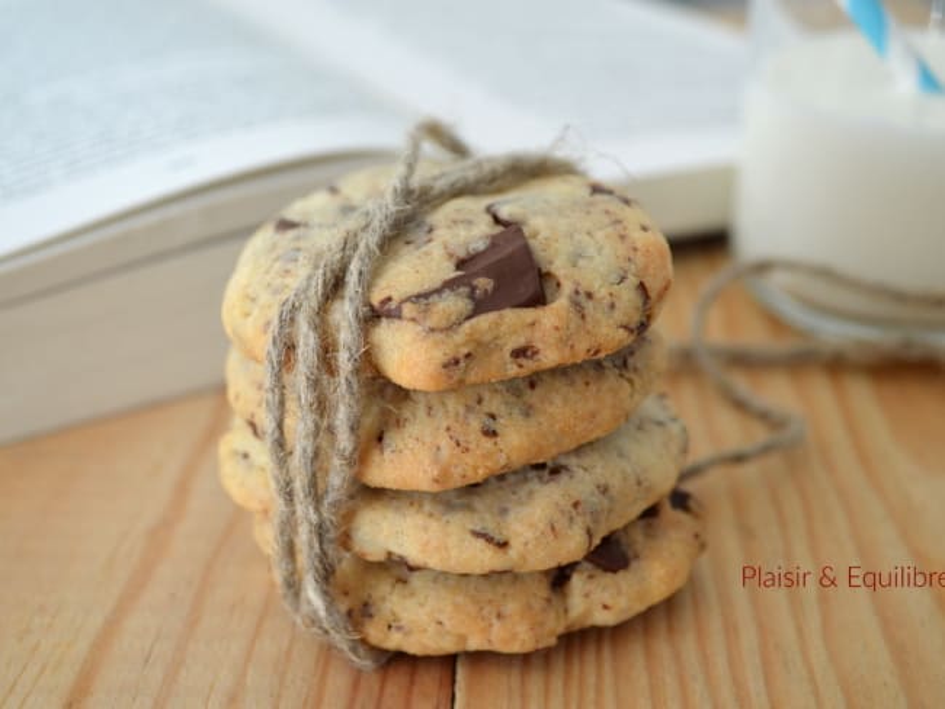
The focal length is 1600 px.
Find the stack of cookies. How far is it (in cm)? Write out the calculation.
Position in the image: (486, 417)
Opposite edges: (390, 169), (556, 639)
Size in pixels = sqrt((556 - 390)^2 + (639 - 169)^2) = 498 px
Actual size ≈ 7.6 cm
Distance = focal length * actual size / size in pixels = 1600 * 7.6 / 498 = 24.4 cm
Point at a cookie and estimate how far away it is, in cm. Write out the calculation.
Position in the image: (499, 501)
Opposite edges: (237, 501), (673, 484)
Size in pixels = sqrt((673 - 237)^2 + (501 - 484)^2) = 436 px
Actual size ≈ 6.7 cm
Distance = focal length * actual size / size in pixels = 1600 * 6.7 / 436 = 24.6 cm
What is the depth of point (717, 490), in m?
0.303
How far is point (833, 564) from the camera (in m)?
0.279
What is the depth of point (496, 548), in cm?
24.1
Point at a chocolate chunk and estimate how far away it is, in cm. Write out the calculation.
Position in the image: (489, 278)
Opposite edges: (375, 311), (537, 265)
Size in pixels = sqrt((537 - 375)^2 + (311 - 265)^2) = 168 px
Actual size ≈ 2.5 cm
Distance = focal length * actual size / size in pixels = 1600 * 2.5 / 168 = 23.8 cm
